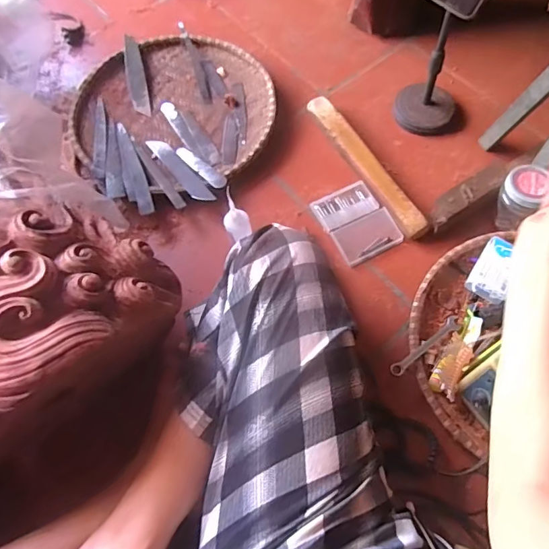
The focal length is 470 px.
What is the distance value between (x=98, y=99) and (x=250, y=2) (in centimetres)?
36.9

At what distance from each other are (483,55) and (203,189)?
704mm

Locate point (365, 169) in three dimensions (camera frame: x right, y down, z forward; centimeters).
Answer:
(14.8, -16.7, 73.2)

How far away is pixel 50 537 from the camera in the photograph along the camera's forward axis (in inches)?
20.02

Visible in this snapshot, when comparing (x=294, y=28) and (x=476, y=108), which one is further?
(x=294, y=28)

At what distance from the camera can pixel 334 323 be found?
51.1 cm

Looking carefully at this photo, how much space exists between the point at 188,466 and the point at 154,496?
4.2cm

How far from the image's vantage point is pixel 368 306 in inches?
26.13

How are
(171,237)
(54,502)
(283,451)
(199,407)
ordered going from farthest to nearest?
(171,237)
(54,502)
(199,407)
(283,451)

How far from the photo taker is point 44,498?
24.47 inches

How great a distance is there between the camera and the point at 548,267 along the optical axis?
0.37m

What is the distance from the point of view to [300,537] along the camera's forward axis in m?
0.41

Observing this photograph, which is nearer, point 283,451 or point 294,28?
point 283,451

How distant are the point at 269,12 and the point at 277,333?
74.0 centimetres

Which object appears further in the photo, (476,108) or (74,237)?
(476,108)

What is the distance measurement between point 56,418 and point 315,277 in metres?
0.34

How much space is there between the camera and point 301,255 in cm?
54.4

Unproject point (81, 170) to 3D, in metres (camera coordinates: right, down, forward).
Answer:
(-0.299, -0.164, 0.789)

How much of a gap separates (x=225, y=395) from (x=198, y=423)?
0.04 m

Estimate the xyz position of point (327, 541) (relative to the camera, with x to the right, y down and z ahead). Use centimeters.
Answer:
(5.0, 24.3, 41.7)

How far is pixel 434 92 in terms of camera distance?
781 mm

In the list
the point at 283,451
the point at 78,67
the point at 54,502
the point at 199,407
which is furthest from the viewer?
the point at 78,67

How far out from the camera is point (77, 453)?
0.64m
